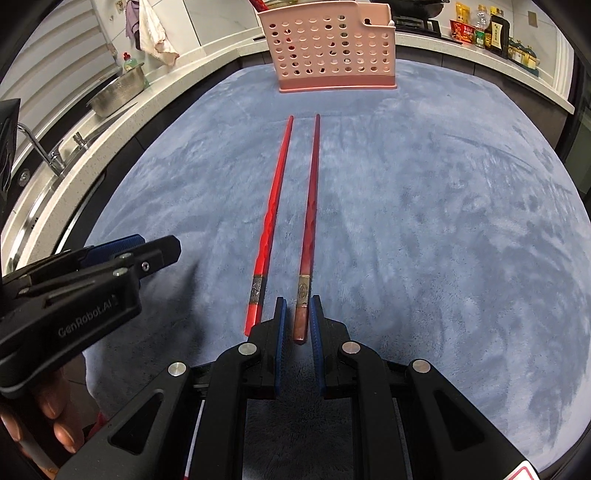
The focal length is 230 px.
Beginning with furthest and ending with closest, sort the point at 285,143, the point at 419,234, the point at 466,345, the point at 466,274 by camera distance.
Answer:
1. the point at 285,143
2. the point at 419,234
3. the point at 466,274
4. the point at 466,345

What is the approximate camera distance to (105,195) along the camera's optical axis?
31.1 cm

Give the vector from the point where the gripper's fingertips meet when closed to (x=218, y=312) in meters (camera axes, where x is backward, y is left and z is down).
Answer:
(-0.013, 0.054, 0.006)

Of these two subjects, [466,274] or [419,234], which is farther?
[419,234]

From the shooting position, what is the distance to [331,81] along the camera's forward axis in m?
0.271

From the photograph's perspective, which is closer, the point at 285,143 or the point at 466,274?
the point at 466,274

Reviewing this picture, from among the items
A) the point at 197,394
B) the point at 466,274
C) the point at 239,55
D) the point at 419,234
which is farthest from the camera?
the point at 239,55

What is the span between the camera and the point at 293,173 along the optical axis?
194 millimetres

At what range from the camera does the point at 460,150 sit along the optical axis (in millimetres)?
175

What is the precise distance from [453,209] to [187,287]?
0.212 m

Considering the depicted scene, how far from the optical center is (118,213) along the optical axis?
9.35 inches

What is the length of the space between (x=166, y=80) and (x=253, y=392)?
0.803m

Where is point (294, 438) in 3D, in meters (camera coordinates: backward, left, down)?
(-0.094, 0.001, 0.105)

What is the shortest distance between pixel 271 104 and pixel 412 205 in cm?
25.3

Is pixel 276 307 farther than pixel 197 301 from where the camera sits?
No

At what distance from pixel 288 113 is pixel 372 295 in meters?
0.243

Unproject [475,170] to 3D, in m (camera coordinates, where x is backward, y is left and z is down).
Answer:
(-0.158, -0.169, -0.073)

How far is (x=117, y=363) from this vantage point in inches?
5.25

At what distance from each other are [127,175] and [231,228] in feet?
0.928

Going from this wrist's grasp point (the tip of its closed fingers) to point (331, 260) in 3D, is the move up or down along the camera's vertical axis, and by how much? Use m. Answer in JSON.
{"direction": "up", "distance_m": 0.029}

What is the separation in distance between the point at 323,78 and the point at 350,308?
0.319 metres

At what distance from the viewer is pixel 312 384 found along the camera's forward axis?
0.359 ft

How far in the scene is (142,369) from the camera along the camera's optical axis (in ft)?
0.423

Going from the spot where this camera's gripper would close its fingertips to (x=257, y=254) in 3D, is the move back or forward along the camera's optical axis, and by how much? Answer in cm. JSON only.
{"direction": "forward", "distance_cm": 2.9}

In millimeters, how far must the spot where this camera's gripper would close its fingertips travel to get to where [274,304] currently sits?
18

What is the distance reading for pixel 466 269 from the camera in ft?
0.395

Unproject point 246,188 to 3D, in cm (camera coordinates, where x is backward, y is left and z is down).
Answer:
(-19.6, 4.5, -5.3)
